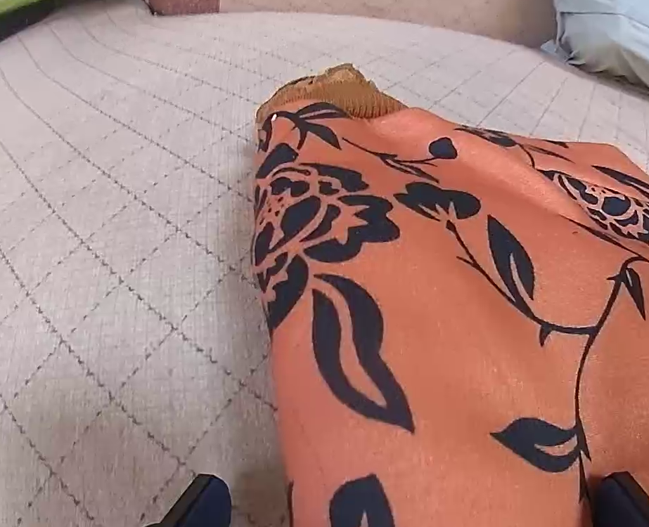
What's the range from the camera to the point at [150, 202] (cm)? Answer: 20.4
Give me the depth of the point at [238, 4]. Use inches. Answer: 18.1
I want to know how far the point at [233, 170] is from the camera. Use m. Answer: 0.224
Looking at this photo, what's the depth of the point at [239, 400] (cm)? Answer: 14.1
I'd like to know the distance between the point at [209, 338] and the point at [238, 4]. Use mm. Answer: 467
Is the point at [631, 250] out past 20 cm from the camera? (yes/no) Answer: No
